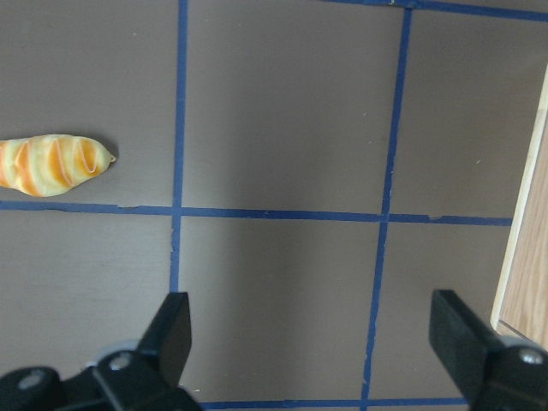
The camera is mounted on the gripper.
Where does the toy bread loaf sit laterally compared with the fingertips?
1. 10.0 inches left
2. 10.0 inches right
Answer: 1
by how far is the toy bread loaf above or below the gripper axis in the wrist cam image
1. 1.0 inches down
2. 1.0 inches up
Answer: 2
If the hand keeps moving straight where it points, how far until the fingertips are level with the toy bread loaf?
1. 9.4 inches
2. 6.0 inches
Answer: 1
